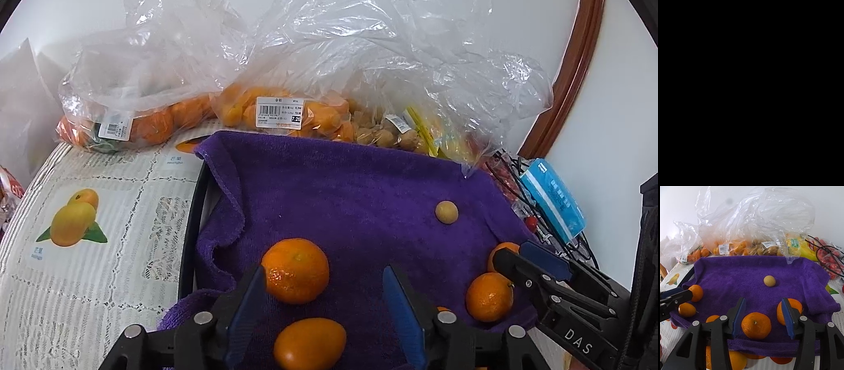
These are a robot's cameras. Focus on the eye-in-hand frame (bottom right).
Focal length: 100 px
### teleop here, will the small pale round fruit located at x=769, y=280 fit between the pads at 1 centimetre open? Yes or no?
No

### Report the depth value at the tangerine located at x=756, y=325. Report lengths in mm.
109 millimetres

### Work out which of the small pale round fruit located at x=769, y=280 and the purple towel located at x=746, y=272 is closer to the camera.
The small pale round fruit

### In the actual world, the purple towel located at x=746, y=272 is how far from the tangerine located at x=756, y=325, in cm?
16.0 centimetres

